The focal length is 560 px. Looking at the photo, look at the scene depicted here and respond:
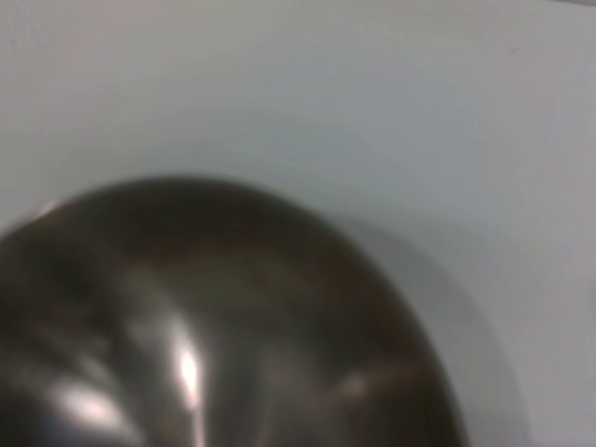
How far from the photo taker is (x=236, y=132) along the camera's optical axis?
13.53 inches

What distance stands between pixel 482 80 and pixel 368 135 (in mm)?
73

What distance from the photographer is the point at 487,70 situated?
13.14 inches

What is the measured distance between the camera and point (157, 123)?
354 mm

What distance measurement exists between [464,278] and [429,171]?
64 millimetres

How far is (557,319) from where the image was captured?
272 mm

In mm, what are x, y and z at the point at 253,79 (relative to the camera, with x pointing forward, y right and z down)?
(361, -28, -91)

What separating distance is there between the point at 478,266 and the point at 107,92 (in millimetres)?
254

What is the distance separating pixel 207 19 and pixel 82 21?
89mm

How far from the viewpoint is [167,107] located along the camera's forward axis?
0.358 meters

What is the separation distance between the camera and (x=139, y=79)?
1.216ft

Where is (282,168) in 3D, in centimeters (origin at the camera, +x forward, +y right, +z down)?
(32.8, -0.9, -3.2)

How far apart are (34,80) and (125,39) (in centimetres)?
6.6

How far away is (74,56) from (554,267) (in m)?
0.326

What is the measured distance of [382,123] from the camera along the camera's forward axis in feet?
1.098

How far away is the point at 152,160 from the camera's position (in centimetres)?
34.3

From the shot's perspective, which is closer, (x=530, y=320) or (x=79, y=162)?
(x=530, y=320)

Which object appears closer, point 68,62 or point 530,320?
point 530,320

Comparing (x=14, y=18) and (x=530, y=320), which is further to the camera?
(x=14, y=18)

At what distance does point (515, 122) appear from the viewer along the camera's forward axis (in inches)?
12.45

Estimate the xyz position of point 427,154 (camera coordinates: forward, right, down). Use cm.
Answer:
(32.0, 7.3, -3.9)
